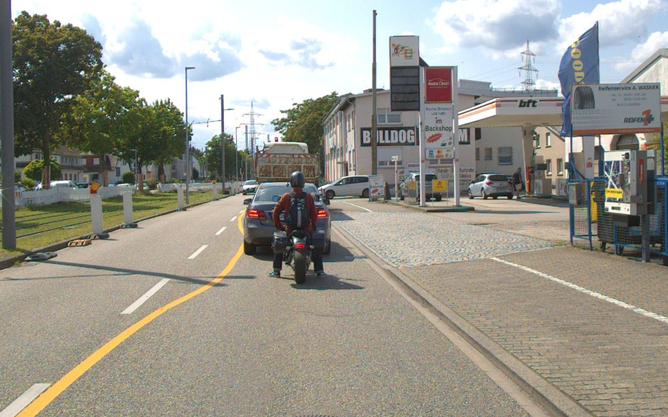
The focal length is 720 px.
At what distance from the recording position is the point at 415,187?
3506cm

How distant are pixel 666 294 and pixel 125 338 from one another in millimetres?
6367

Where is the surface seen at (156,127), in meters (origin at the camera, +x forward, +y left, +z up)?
(78.64, 19.58, 8.54)

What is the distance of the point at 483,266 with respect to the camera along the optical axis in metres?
12.2

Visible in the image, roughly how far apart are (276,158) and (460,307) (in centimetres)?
1998

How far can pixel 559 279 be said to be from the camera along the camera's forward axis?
33.8 feet

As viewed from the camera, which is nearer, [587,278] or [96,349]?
[96,349]

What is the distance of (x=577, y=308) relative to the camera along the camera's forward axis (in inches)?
325

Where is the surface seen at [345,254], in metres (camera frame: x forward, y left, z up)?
(15.28, -0.25, -0.94)

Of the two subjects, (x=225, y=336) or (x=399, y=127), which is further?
(x=399, y=127)

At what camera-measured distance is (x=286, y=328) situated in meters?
7.65

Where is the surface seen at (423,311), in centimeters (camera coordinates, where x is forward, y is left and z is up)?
(875, -107, -118)

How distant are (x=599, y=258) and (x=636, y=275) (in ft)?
7.45

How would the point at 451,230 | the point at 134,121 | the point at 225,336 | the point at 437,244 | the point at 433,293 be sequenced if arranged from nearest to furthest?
the point at 225,336 → the point at 433,293 → the point at 437,244 → the point at 451,230 → the point at 134,121

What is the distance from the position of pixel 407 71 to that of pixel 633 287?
77.4 feet

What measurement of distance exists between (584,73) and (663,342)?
18.5 m

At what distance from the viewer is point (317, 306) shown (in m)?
8.92

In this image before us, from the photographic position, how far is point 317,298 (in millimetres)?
9754

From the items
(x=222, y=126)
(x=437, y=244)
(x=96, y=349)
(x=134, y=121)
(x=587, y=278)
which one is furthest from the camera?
(x=222, y=126)

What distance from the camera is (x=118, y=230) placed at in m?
24.1

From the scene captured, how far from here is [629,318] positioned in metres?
7.64

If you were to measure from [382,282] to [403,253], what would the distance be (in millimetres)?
3814

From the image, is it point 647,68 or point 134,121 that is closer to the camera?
point 647,68
